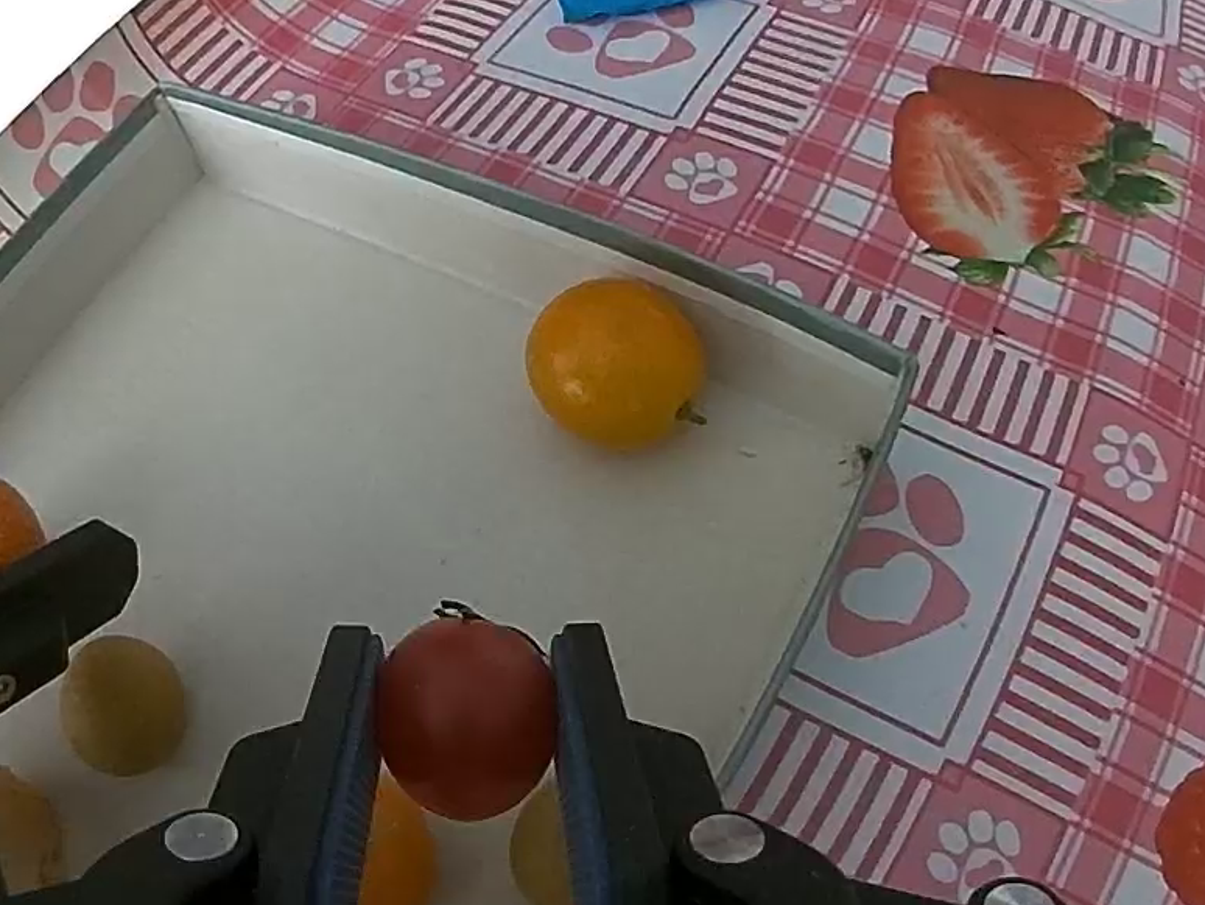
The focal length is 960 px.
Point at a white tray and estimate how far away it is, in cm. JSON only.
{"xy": [254, 337], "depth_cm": 23.7}
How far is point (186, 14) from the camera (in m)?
0.285
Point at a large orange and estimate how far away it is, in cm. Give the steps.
Location: (617, 365)
Opposite edges: (562, 293), (667, 432)
Size in pixels = √((667 − 562)² + (432 − 293)²) = 174 px
Physical size ≈ 3.4 cm
Distance from the camera = focal length × physical size / size in pixels = 960 × 3.4 / 174 = 18.8 cm
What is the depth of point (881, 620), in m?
0.175
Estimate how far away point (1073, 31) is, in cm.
24.6
